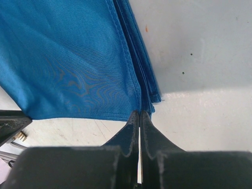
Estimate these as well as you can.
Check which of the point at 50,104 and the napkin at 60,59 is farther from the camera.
The point at 50,104 lies farther out.
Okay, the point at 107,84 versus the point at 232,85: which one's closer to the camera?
The point at 232,85 is the nearer one.
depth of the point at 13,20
Its depth is about 19.5 centimetres.
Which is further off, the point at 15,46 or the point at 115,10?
The point at 15,46, I'd say.
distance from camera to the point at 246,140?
13.8 centimetres from the camera.
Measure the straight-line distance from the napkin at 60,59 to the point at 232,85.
About 17.1 centimetres, straight-line.
